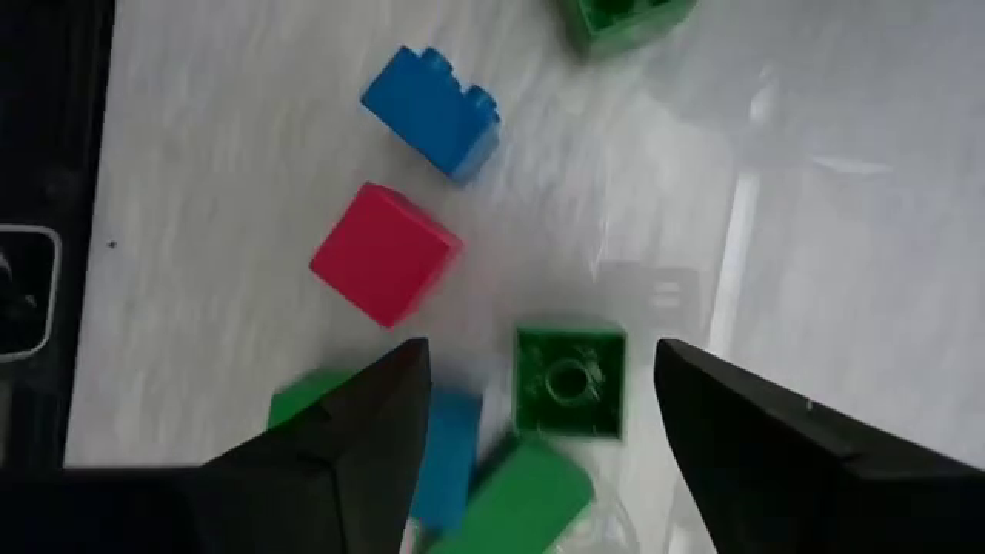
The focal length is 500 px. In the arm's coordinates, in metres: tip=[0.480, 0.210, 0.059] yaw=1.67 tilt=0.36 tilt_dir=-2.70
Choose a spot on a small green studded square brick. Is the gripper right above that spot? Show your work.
Small green studded square brick: pixel (568, 379)
Going straight down, the gripper lands at: (544, 341)
Error right in the picture ≈ 0.007 m
Error up in the picture ≈ -0.011 m
Picture right, in the arm's axes = (cos(yaw), sin(yaw)) = (cos(1.67), sin(1.67)) = (-0.099, 0.995)
Picture up, in the arm's axes = (-sin(yaw), cos(yaw)) = (-0.995, -0.099)
Move = error right × picture right + error up × picture up = 0.007 × (-0.099, 0.995) + (-0.011) × (-0.995, -0.099) = (0.010, 0.008) m
Target = tip + move = (0.480, 0.210) + (0.010, 0.008) = (0.490, 0.218) m
Length of the move = √(0.010² + 0.008²) = 0.013 m
Lined up (within 0.02 m)? 0.013 < 0.02, so yes
